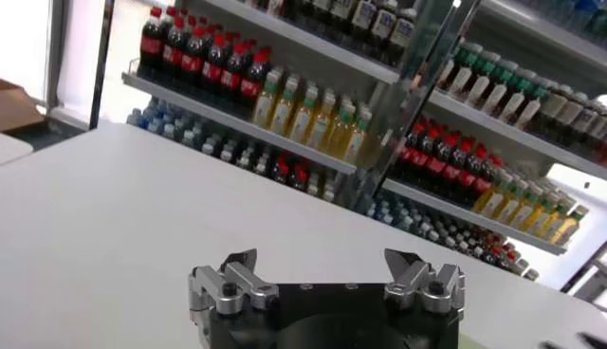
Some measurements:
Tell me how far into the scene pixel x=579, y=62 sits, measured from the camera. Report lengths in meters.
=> 1.30 metres
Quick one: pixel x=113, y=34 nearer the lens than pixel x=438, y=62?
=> No
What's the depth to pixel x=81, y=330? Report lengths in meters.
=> 0.26 metres
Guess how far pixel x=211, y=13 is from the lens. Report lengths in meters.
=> 1.29 metres
